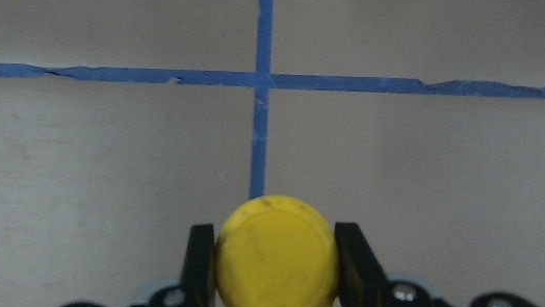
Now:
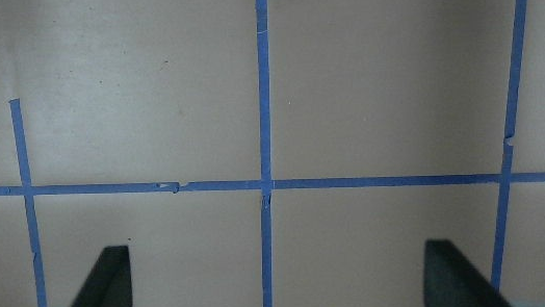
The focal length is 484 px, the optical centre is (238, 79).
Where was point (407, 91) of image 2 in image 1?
[107, 286]
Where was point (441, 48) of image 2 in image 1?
[152, 231]
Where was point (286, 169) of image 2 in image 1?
out of view
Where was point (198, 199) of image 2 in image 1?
out of view
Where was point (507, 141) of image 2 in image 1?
out of view
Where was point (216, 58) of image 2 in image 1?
out of view
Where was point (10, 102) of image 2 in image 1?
out of view
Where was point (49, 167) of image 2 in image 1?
out of view
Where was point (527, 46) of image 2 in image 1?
hidden
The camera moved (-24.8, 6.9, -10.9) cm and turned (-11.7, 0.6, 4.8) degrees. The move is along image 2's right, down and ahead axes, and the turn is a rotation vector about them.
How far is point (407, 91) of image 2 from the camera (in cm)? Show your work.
Same point in image 1: (107, 286)
Lens distortion: small
Corrected for the turn = (107, 286) rotated by (11.7, -0.6, -4.8) degrees = (123, 187)
Parallax in x = 123 − 407 = -284 px
Pixels from centre = 123 − 238 = -115 px
Depth = (focal length × move right − pixels from centre × move ahead) / parallax = (484 × (-24.8) − (-115) × (-10.9)) / (-284) = (-12003.2 − 1253.5) / (-284) = -13256.7 / (-284) = 46.7 cm
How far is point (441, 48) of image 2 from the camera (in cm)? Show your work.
Same point in image 1: (152, 231)
Lens distortion: small
Corrected for the turn = (152, 231) rotated by (11.7, -0.6, -4.8) degrees = (159, 134)
Parallax in x = 159 − 441 = -282 px
Pixels from centre = 159 − 238 = -79 px
Depth = (focal length × move right − pixels from centre × move ahead) / parallax = (484 × (-24.8) − (-79) × (-10.9)) / (-282) = (-12003.2 − 861.1) / (-282) = -12864.3 / (-282) = 45.6 cm
